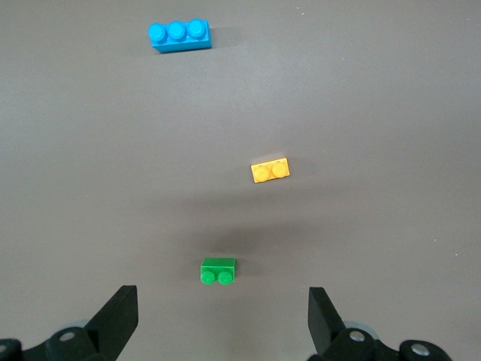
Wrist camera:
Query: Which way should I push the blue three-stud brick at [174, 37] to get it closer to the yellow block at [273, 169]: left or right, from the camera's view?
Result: right
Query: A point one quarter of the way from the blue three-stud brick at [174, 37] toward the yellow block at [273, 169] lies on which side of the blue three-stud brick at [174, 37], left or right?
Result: right
